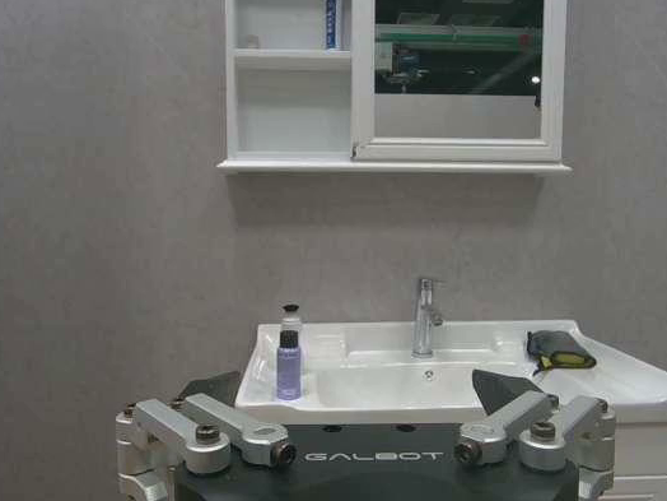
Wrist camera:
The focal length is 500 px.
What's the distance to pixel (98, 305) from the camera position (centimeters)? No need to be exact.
120 cm

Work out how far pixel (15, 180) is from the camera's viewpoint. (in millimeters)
1167 mm

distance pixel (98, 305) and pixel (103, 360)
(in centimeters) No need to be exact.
13 cm

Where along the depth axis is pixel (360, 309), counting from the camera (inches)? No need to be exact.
48 in

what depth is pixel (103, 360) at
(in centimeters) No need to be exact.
120 cm

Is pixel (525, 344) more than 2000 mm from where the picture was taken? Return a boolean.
false

